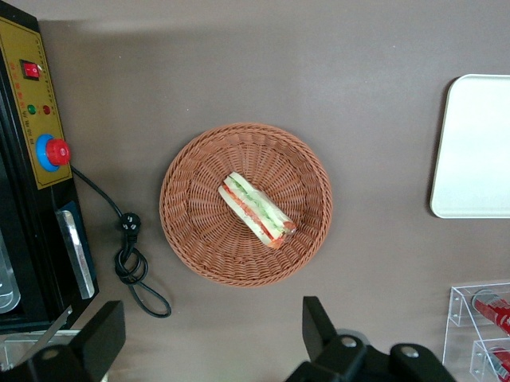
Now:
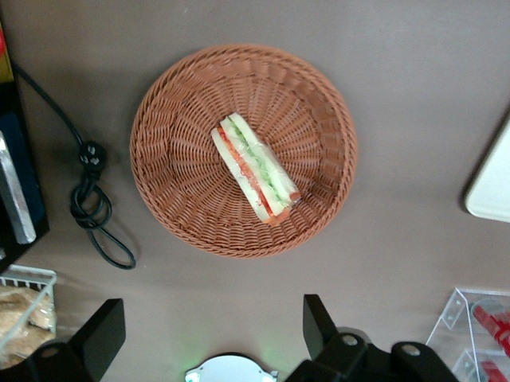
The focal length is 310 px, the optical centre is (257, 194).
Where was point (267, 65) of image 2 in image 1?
[250, 135]
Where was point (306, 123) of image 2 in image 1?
[288, 170]
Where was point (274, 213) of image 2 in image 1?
[274, 238]
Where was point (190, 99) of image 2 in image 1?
[199, 168]
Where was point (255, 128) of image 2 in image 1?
[250, 180]
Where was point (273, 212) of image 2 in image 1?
[274, 237]
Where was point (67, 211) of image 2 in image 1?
[112, 273]
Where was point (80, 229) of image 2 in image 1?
[123, 286]
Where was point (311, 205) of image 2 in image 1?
[306, 232]
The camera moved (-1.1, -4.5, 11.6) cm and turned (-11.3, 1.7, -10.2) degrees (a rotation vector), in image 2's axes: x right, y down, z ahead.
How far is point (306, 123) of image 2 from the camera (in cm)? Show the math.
In image 1: (288, 170)
Lens distortion: small
Corrected for the turn = (288, 170) rotated by (11.3, -1.7, 10.2) degrees = (289, 113)
Shift in x = 289 − 306 = -17 px
Pixels from centre = 289 − 257 = 32 px
Depth = (focal length × move right − pixels from centre × move ahead) / shift = (310 × (-1.1) − 32 × 11.6) / (-17) = (-341 − 371.2) / (-17) = -712.2 / (-17) = 41.9 cm
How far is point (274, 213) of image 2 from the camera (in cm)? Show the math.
In image 1: (274, 238)
Lens distortion: small
Corrected for the turn = (274, 238) rotated by (11.3, -1.7, 10.2) degrees = (262, 178)
Shift in y = 178 − 213 = -35 px
Pixels from centre = 178 − 194 = -16 px
Depth = (focal length × move down − pixels from centre × move ahead) / shift = (310 × (-4.5) − (-16) × 11.6) / (-35) = (-1395 − (-185.6)) / (-35) = -1209.4 / (-35) = 34.6 cm
